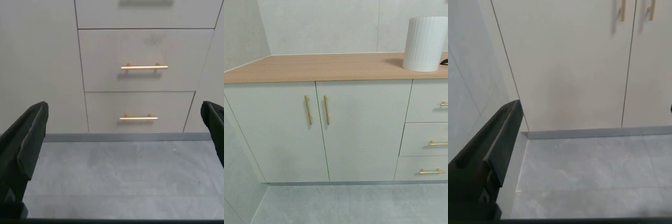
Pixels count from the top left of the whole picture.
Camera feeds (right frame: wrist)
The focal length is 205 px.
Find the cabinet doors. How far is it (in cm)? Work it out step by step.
Pixel: (570, 62)
Edges: (511, 65), (628, 65)
Size in pixels = 628 − 511 = 117 px
Physical size ≈ 38.5 cm
Distance from the camera = focal length × physical size ÷ size in pixels = 205 × 38.5 ÷ 117 = 67.5 cm
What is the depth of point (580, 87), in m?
0.73
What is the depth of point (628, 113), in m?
0.82
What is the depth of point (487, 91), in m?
0.59
